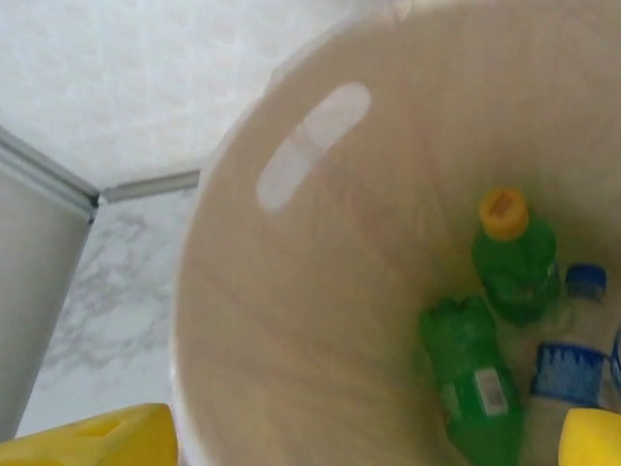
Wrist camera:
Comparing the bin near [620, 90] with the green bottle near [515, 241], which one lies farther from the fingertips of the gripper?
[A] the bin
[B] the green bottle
B
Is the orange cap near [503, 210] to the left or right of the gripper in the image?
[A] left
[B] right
B
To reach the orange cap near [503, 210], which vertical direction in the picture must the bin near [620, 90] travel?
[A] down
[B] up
A
